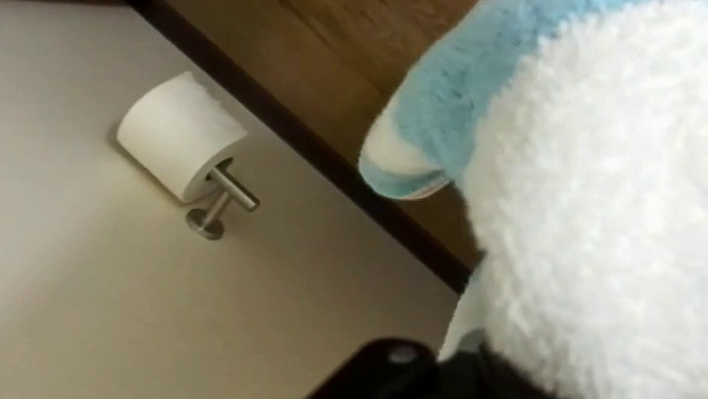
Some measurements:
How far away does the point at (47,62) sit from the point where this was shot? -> ~1021 mm.
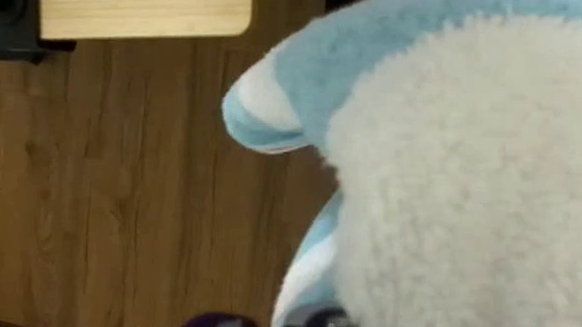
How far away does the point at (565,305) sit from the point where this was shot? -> ~111 mm.
